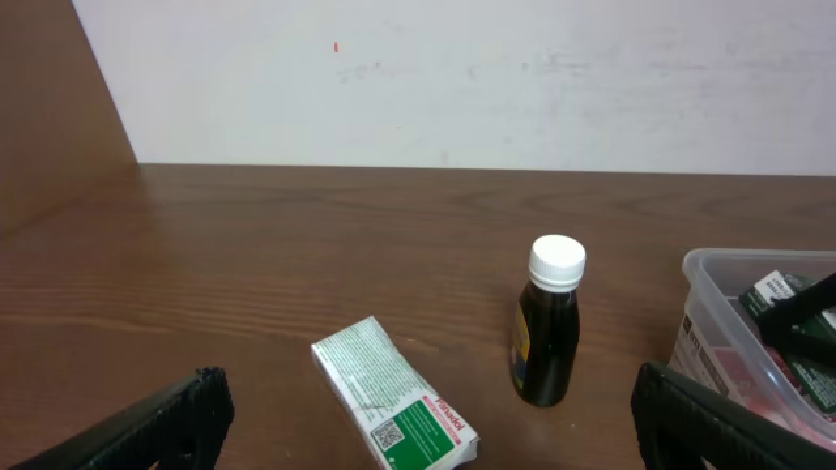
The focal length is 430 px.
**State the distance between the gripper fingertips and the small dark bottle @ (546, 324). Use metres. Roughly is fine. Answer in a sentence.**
The straight-line distance between the gripper tips and the small dark bottle @ (546, 324) is 0.17 m.

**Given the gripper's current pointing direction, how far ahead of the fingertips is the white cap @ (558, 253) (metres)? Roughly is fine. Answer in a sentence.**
The forward distance from the fingertips along the tool axis to the white cap @ (558, 253) is 0.13 m.

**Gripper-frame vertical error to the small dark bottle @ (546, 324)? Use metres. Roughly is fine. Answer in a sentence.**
The up/down offset of the small dark bottle @ (546, 324) from the tool axis, in gripper coordinates, is 0.08 m down.

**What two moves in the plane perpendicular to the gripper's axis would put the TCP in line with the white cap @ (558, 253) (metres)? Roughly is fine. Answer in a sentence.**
The in-plane displacement from the gripper axis to the white cap @ (558, 253) amounts to 0.07 m right and 0.04 m down.

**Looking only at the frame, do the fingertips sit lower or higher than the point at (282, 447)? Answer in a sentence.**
The fingertips are higher in the frame.

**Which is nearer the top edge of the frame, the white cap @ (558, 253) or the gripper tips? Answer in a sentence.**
The white cap @ (558, 253) is nearer the top of the frame than the gripper tips.

